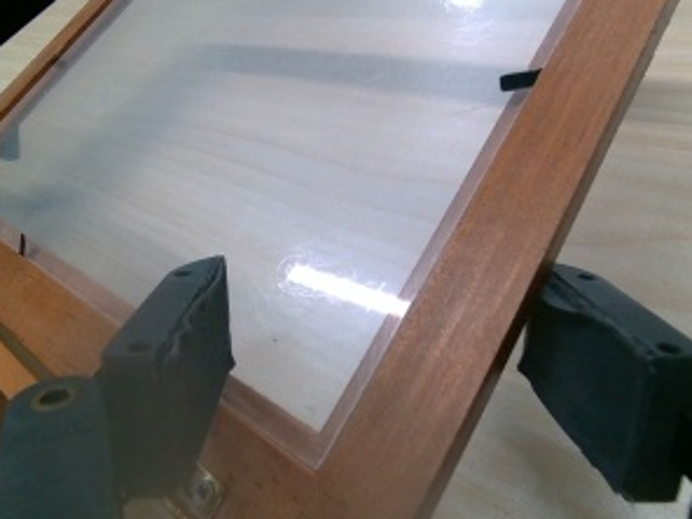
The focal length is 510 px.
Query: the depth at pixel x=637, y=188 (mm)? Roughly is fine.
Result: 156 mm, roughly.
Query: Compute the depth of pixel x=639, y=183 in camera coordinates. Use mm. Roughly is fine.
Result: Looks like 156 mm.
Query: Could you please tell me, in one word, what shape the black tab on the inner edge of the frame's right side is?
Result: Rectangular
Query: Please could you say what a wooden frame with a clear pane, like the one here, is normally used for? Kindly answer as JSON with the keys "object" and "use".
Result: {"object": "wooden frame with a clear pane", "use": "holding, protecting and displaying a picture or photo"}
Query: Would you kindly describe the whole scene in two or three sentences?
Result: A brown wooden frame holding a clear, shiny pane lies at an angle over a pale wood-grained surface. Two dark gripper fingers reach in from the lower left and the right, on either side of part of the frame. A bright streak of light reflects off the pane, and a small metal fitting is visible near the bottom.
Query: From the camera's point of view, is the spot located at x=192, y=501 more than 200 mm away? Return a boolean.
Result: False
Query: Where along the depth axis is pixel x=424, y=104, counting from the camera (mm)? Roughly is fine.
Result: It's about 212 mm away.
